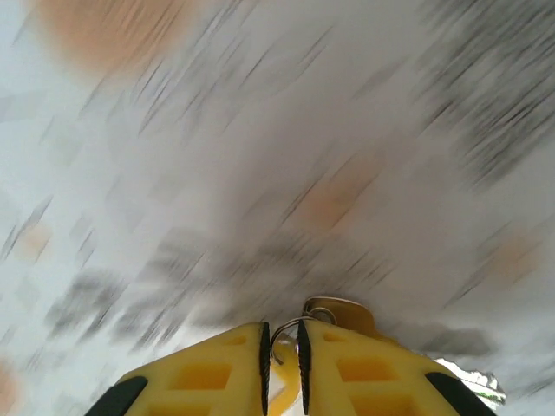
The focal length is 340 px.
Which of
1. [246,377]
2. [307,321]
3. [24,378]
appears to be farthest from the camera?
[24,378]

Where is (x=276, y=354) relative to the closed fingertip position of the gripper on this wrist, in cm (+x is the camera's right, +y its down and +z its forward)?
(-0.2, 0.6, 0.3)

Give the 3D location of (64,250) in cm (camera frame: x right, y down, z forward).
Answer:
(-6.5, 1.3, 10.2)

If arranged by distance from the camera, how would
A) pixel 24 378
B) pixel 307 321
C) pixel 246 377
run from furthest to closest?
pixel 24 378, pixel 307 321, pixel 246 377

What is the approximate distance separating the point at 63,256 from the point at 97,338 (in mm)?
29

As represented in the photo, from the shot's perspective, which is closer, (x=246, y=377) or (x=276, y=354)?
(x=246, y=377)

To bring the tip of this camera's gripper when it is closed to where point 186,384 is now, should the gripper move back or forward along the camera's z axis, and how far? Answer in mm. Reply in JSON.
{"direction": "back", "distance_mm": 24}

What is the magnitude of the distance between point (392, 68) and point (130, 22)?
6.5 centimetres

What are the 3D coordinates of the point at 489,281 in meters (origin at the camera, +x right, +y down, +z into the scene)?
(0.053, 0.019, 0.085)

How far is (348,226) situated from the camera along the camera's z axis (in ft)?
0.286

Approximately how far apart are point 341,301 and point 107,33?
0.092 metres

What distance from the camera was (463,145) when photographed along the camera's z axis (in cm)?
7.9

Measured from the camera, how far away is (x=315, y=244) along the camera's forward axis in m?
0.090

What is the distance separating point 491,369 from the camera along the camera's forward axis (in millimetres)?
91

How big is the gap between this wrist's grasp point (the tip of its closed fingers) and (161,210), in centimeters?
4.9

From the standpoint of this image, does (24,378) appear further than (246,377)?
Yes

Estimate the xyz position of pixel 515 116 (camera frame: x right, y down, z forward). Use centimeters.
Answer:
(5.3, -2.1, 7.6)

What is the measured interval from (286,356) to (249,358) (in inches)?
1.21

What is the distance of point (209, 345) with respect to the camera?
75 mm

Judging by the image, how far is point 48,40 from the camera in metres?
0.087

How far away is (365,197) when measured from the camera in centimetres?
8.5

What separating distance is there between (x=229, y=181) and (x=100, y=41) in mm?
48

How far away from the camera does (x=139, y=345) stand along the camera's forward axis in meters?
0.106

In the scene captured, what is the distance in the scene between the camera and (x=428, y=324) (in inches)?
3.55

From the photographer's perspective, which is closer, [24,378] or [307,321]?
[307,321]

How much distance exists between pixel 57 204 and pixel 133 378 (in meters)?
0.061

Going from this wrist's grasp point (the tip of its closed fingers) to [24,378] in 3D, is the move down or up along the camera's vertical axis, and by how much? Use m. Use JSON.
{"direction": "down", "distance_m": 0.024}
